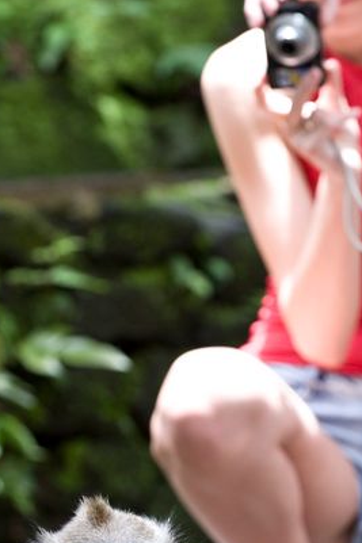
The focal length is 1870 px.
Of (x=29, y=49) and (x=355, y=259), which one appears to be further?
(x=29, y=49)

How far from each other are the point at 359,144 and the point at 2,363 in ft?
4.84

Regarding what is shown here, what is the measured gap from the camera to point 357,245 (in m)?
3.63

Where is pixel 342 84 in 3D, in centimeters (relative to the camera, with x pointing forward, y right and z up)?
(393, 34, 39)

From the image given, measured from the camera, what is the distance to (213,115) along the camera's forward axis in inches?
156

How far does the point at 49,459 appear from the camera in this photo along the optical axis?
16.8 ft

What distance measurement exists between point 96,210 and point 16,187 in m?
0.25

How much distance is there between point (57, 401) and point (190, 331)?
512 millimetres

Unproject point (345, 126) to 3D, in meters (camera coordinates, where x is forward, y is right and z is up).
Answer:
(3.60, 0.31, 0.28)

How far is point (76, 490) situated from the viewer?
16.9ft

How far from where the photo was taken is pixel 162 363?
5350 mm

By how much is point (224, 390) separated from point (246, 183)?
1.65ft

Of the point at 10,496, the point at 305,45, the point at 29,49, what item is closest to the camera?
the point at 305,45

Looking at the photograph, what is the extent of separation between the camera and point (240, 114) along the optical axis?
12.8ft

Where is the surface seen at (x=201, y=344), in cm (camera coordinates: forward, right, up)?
(543, 6, -21)

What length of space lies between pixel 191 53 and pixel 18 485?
5.90 ft

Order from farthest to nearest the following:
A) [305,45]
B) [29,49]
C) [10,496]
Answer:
[29,49] > [10,496] > [305,45]

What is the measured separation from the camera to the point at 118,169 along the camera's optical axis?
5991 mm

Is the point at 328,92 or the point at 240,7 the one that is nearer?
the point at 328,92

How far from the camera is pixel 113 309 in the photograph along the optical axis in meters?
5.26

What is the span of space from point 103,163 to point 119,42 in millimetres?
415

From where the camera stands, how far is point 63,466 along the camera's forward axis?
5.14 meters
